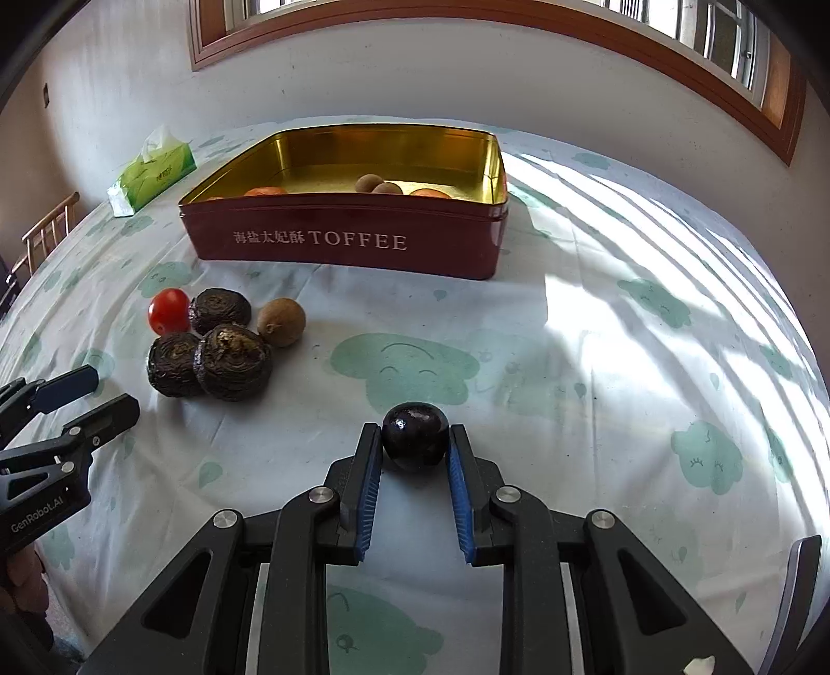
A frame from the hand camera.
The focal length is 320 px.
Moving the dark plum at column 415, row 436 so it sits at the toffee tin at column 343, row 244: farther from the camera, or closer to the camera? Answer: farther
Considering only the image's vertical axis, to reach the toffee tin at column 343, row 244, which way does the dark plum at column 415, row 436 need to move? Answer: up
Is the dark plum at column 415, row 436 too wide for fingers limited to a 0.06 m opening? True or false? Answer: false
